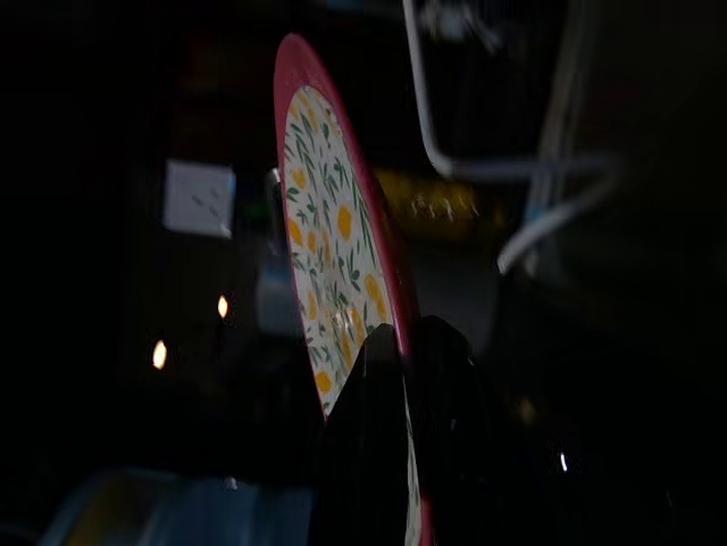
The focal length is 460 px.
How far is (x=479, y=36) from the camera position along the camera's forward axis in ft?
1.539

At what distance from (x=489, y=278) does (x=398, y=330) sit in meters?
0.397

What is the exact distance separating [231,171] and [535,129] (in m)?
0.357

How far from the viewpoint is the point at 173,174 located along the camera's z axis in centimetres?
57.6

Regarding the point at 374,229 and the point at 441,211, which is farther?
the point at 441,211

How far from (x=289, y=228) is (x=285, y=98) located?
0.241 ft

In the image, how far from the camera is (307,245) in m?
0.226

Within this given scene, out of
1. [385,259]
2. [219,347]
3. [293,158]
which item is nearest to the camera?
[385,259]

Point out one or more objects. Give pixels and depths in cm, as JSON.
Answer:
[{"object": "plate", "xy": [331, 239], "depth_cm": 18.8}]

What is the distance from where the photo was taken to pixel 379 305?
14.4 centimetres

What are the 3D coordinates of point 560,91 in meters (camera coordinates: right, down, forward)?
(0.190, -0.182, 0.460)

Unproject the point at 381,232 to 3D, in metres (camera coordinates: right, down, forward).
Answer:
(0.002, -0.009, 0.098)

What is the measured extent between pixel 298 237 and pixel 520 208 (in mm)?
322

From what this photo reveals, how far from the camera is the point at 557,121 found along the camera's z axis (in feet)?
1.517

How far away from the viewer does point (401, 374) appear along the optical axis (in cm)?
8.3

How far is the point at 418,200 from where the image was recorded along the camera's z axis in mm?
525

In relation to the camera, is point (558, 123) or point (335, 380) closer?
point (335, 380)

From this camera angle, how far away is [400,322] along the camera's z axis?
91 millimetres
